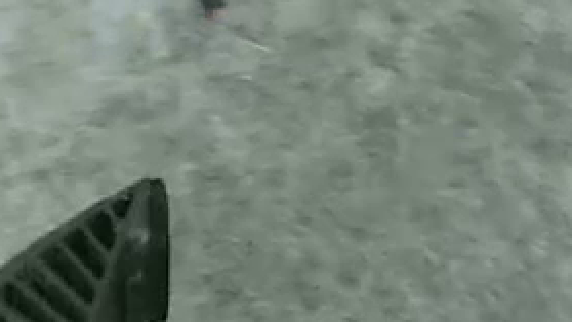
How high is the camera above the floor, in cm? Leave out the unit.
15.3
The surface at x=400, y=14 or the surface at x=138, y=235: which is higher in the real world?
surface at x=138, y=235
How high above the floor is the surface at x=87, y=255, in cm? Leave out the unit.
3.4
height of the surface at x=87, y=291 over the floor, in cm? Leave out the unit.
3.8
